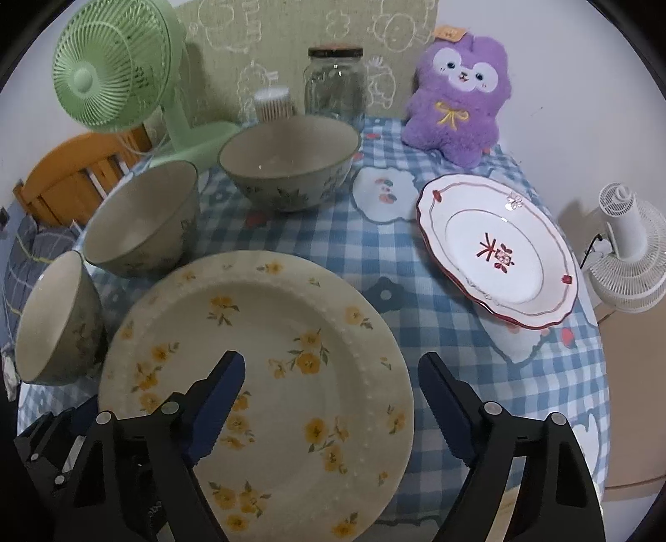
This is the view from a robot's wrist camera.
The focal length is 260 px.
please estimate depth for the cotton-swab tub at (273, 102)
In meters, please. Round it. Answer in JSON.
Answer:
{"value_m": 0.29}
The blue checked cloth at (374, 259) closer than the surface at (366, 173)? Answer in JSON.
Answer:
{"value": true}
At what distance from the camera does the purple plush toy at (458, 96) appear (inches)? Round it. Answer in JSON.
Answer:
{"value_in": 9}
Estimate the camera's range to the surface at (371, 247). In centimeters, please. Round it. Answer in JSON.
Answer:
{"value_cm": 22}
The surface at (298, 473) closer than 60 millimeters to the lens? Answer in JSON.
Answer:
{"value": false}
